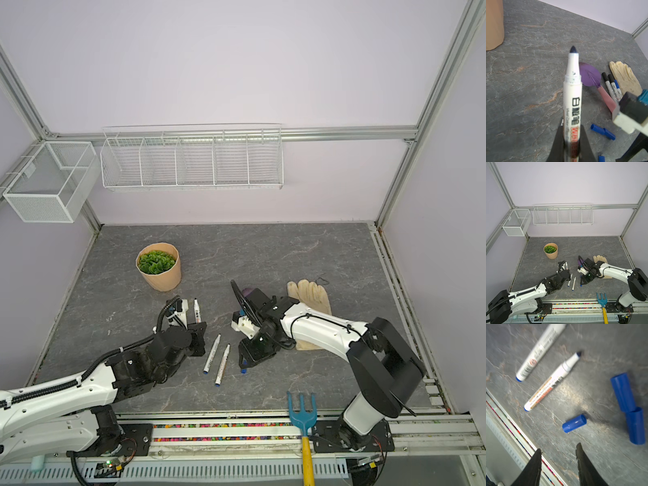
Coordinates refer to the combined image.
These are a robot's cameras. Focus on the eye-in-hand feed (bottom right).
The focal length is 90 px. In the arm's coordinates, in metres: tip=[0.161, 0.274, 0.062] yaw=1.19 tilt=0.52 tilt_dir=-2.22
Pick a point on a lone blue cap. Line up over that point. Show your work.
Lone blue cap: at (574, 423)
Where the gripper would land: (572, 432)
Offset right in the image ≈ 0.003 m
Offset up in the image ≈ 0.014 m
Image right, in the arm's axes = (cos(yaw), sin(yaw)) = (cos(1.19), sin(1.19)) = (0.372, 0.928)
Image up, in the arm's axes = (-sin(yaw), cos(yaw)) = (-0.928, 0.372)
Move = offset right * image right + offset up * image up = 0.003 * (0.372, 0.928) + 0.014 * (-0.928, 0.372) = (-0.012, 0.008) m
New position = tip + move = (0.161, 0.274) + (-0.012, 0.008) = (0.149, 0.282) m
Distance to move = sqrt((-0.012)^2 + 0.008^2) = 0.014 m
Lined up to begin with (within 0.02 m)? 0.014 < 0.02, so yes
